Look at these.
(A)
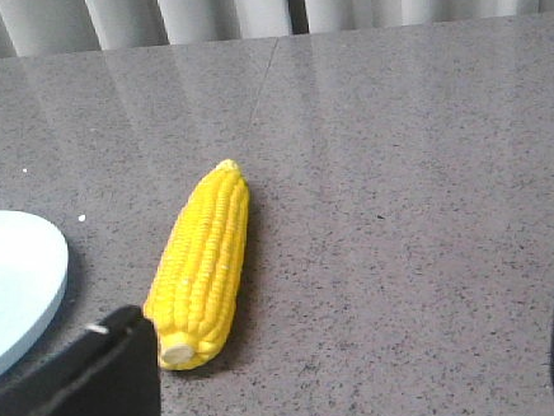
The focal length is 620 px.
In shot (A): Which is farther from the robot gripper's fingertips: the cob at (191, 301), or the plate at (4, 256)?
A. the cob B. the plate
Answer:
B. the plate
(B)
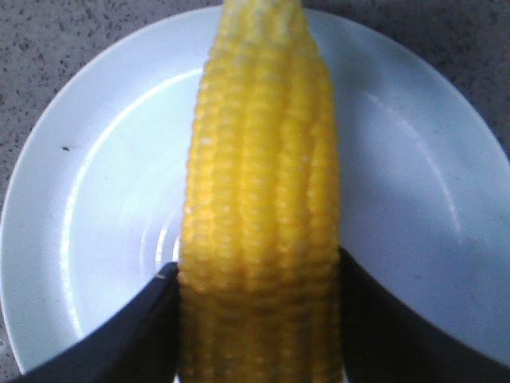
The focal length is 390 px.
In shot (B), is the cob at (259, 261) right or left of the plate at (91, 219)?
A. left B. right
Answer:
B. right
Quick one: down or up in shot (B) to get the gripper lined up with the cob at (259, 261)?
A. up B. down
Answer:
A. up
